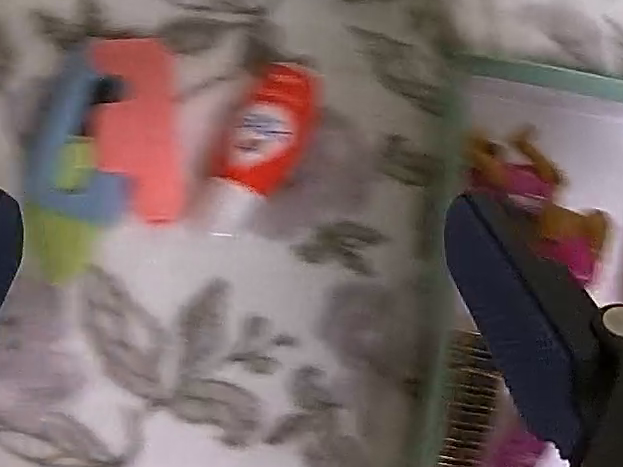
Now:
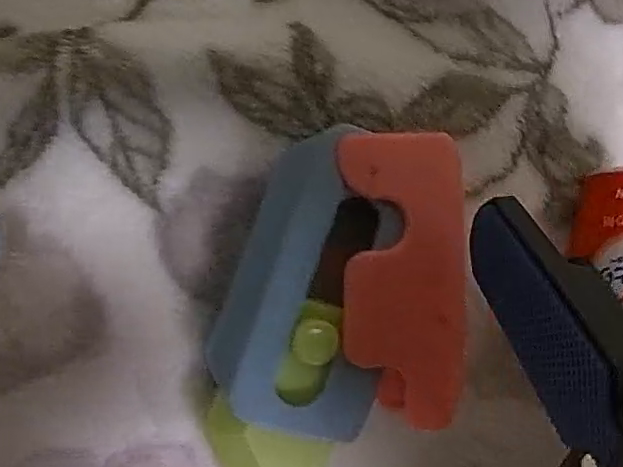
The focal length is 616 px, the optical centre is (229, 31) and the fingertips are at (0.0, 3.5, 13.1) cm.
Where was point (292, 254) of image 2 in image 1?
[66, 111]
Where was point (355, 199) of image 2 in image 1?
[102, 77]
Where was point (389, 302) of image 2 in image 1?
[121, 133]
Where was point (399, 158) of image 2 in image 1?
[127, 52]
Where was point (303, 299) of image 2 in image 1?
[70, 135]
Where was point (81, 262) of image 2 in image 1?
out of view
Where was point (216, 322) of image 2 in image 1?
[29, 153]
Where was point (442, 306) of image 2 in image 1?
[154, 137]
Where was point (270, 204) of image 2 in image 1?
[61, 88]
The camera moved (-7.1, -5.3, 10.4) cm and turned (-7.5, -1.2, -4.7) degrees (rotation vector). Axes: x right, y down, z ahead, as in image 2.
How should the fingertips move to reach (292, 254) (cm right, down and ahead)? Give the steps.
In image 1: (66, 111)
Lens distortion: small
With the camera's turn undone = (66, 111) rotated by (7.5, 1.2, 4.7) degrees = (78, 17)
Disparity in y = 17 - 254 = -237 px
Pixels from centre = 17 - 31 = -14 px
Depth = (focal length × move down - pixels from centre × move ahead) / disparity = (616 × (-5.3) - (-14) × 10.4) / (-237) = (-3264.8 - (-145.6)) / (-237) = -3119.2 / (-237) = 13.2 cm
Right of the camera ≈ 1.4 cm
Down from the camera ≈ 5.0 cm
Offset = (right, down, depth) - fingertips = (1.4, 5.0, 13.2) - (0.0, 3.5, 13.1) = (1.4, 1.5, 0.1) cm
If I closed now, would that point be between the fingertips? maybe
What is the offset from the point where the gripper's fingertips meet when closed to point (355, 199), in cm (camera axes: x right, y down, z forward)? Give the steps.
In image 1: (102, 77)
Lens distortion: small
With the camera's turn undone = (102, 77) rotated by (7.5, 1.2, 4.7) degrees = (115, -14)
Disparity in x = 115 - 355 = -240 px
Pixels from centre = 115 - 229 = -114 px
Depth = (focal length × move right - pixels from centre × move ahead) / disparity = (616 × (-7.1) - (-114) × 10.4) / (-240) = (-4373.6 - (-1185.6)) / (-240) = -3188 / (-240) = 13.3 cm
Right of the camera = (x - centre x) × depth / focal length = (355 - 229) × 13.3 / 616 = 2.7 cm
Down from the camera = (y - centre y) × depth / focal length = (199 - 31) × 13.3 / 616 = 3.6 cm
Offset = (right, down, depth) - fingertips = (2.7, 3.6, 13.3) - (0.0, 3.5, 13.1) = (2.7, 0.1, 0.2) cm
If I closed now, would that point be between the fingertips? maybe
